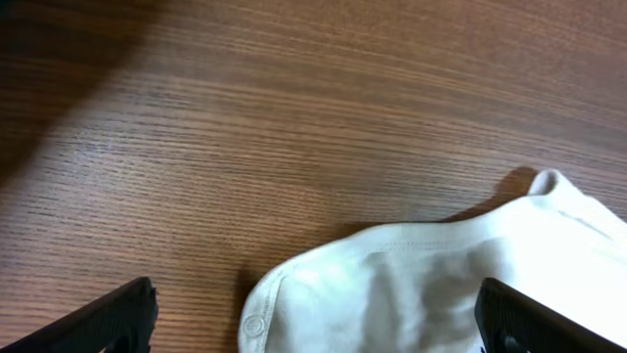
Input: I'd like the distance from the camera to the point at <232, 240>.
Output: 0.149 metres.
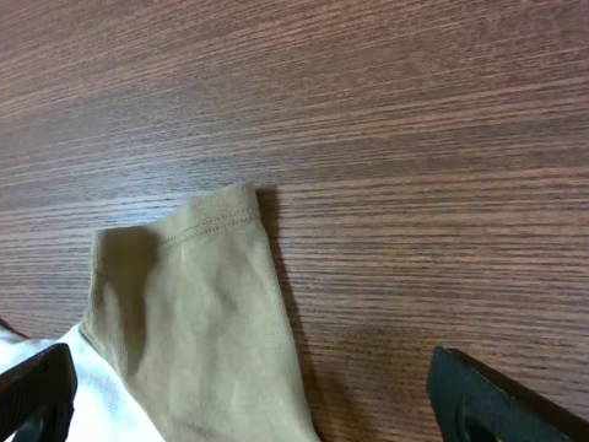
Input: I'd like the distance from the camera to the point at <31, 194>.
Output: 0.193 metres.
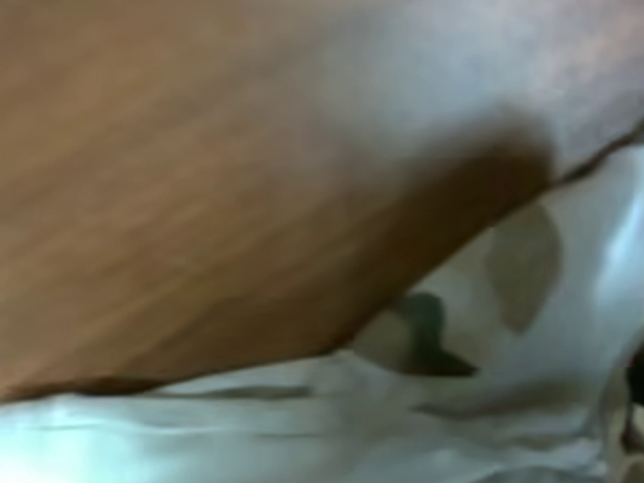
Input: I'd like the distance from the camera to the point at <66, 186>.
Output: 0.188 metres.
